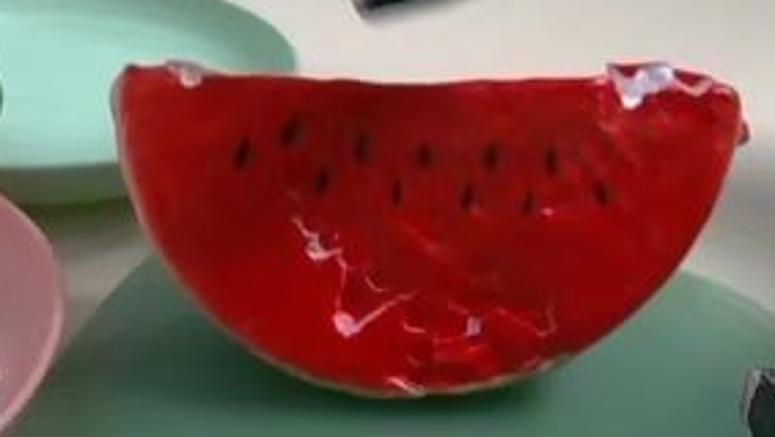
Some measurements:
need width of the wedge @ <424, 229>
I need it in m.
0.078 m
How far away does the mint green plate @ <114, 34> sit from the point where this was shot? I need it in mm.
499 mm
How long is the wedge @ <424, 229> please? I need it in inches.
5.5 in
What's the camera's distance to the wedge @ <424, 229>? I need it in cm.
27.4 cm
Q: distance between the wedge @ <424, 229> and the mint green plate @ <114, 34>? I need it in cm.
27.3 cm
